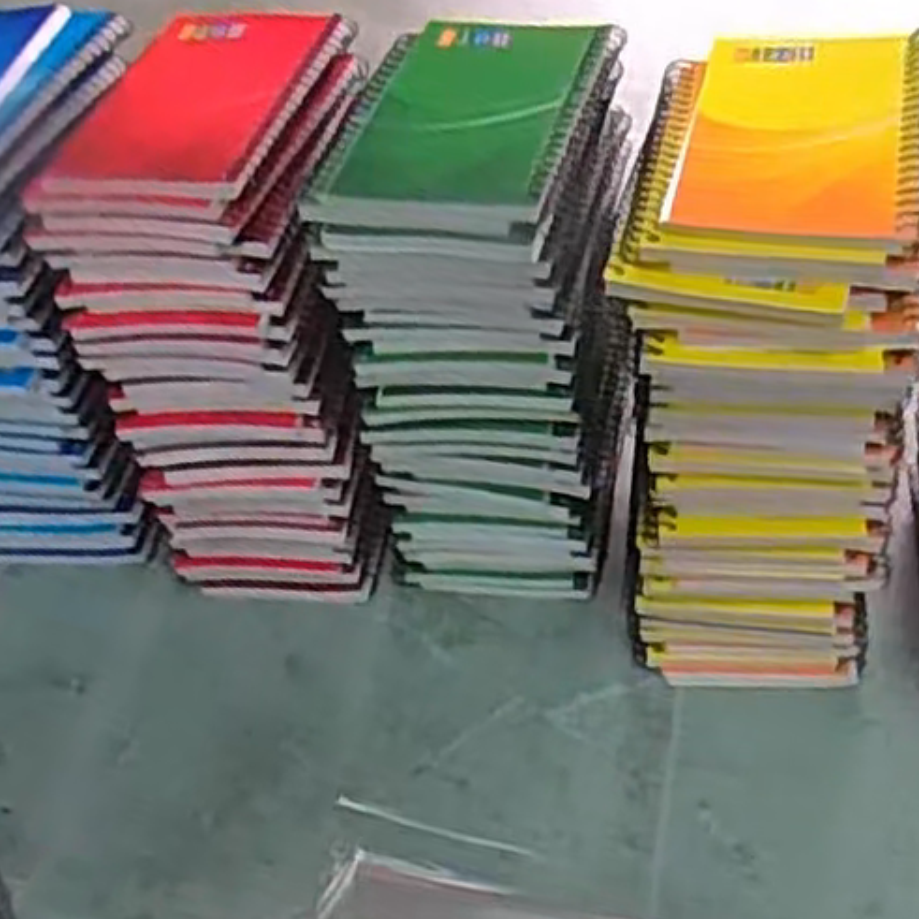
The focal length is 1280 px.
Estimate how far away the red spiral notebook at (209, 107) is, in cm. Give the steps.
Edge pixels: (28, 194), (347, 23)
Actual size ≈ 15.1 cm
Size in the image = sqrt((347 - 28)^2 + (194 - 23)^2) = 362 px
Depth = focal length * actual size / size in the image = 1280 * 15.1 / 362 = 53.4 cm
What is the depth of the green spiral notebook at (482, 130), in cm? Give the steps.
Edge pixels: (304, 218), (622, 31)
Actual size ≈ 14.4 cm
Size in the image = sqrt((622 - 304)^2 + (218 - 31)^2) = 369 px
Depth = focal length * actual size / size in the image = 1280 * 14.4 / 369 = 50.0 cm
